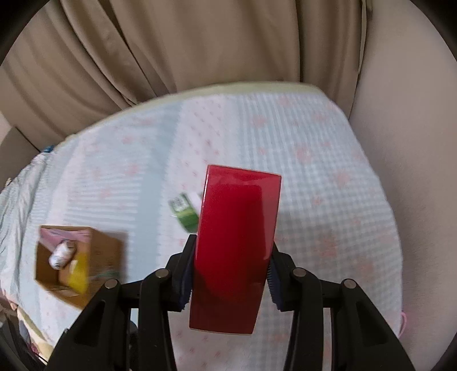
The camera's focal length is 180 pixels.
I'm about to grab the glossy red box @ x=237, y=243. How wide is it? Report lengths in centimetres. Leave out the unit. 4.2
